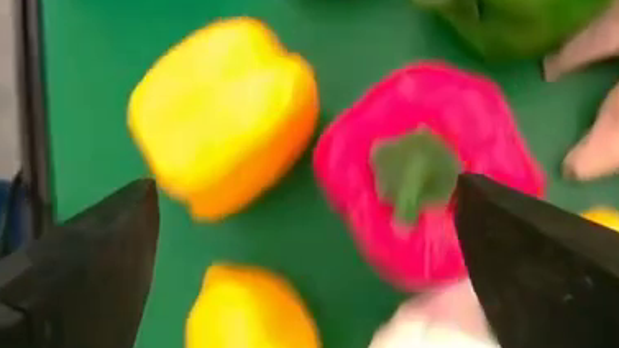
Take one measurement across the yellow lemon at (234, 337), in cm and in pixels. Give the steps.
Physical span ≈ 5.4 cm
Edge pixels: (186, 337), (319, 337)
Span in the image = 319 − 186 = 133 px
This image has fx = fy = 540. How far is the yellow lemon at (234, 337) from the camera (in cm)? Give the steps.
Distance = focal length × physical span ÷ span in the image = 540 × 5.4 ÷ 133 = 21.9 cm
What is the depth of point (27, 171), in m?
0.302
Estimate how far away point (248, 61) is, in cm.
21.8
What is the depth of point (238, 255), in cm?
26.0
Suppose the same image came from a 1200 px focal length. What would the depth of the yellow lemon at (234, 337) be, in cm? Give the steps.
Distance = focal length × physical span ÷ span in the image = 1200 × 5.4 ÷ 133 = 48.7 cm
